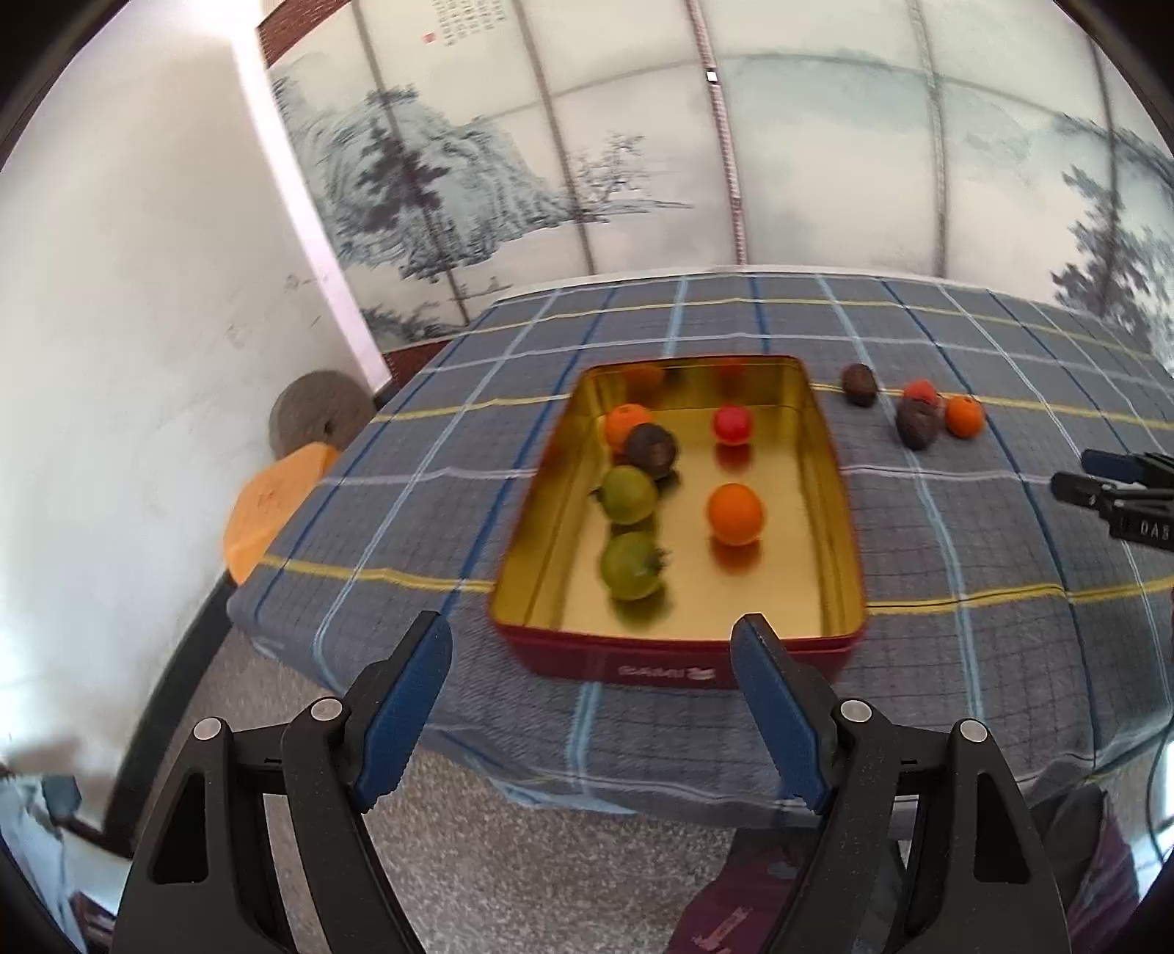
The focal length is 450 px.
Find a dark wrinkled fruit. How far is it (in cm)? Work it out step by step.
Pixel: (650, 448)
Endpoints: (628, 434), (674, 463)
Size in pixels = √((674 − 628)² + (463 − 434)²) = 54 px
Actual size ≈ 3.6 cm
Depth = focal length × actual size / size in pixels = 450 × 3.6 / 54 = 30.0 cm
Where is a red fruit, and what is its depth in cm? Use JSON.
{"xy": [731, 422], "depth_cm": 30.5}
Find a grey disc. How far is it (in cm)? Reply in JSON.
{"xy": [323, 405], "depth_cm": 144.1}
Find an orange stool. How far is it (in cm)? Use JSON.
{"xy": [271, 498], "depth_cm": 76.2}
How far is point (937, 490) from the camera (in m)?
0.24
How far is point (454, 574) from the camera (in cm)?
29.3
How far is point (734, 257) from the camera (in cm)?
91.0
